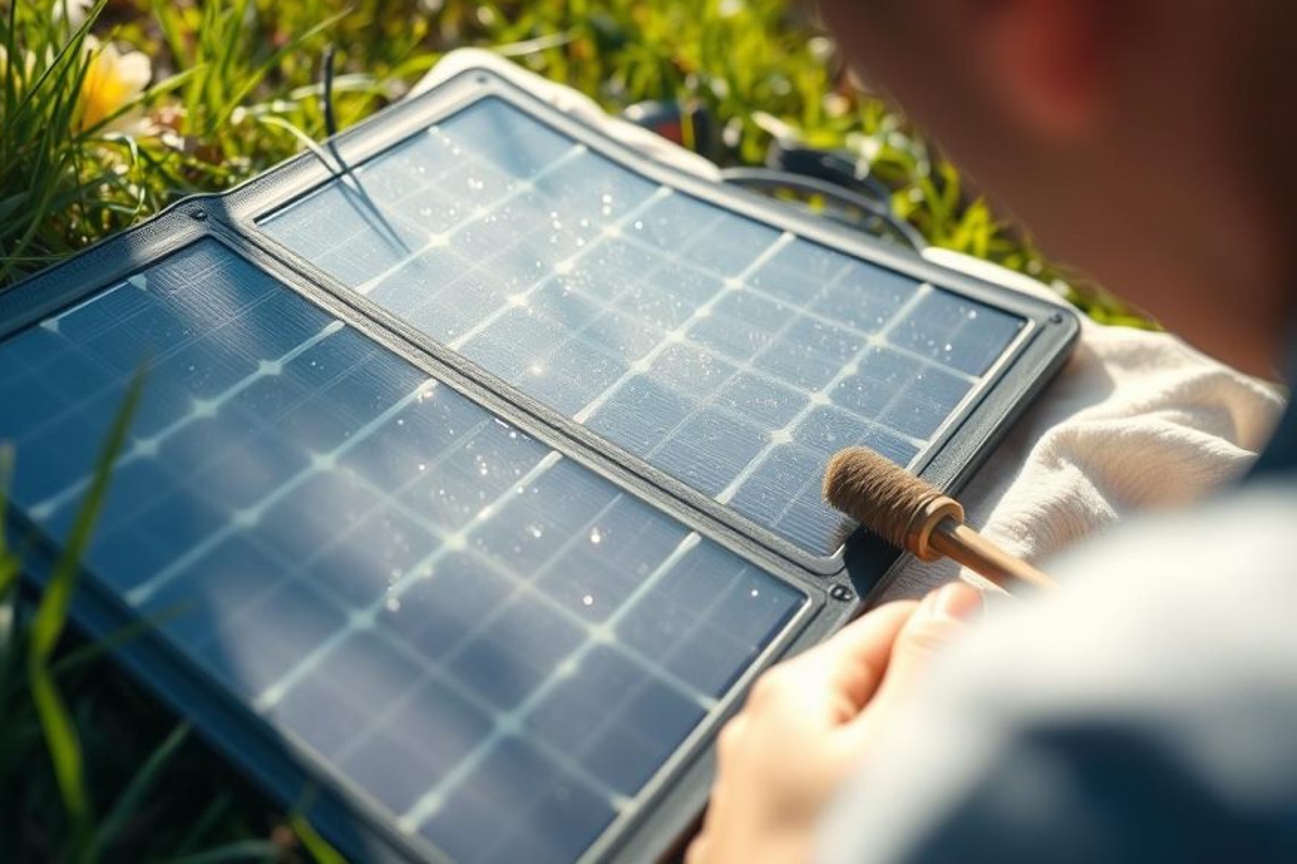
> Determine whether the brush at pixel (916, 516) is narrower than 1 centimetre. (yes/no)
No
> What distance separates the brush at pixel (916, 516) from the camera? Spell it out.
Eighty-one centimetres
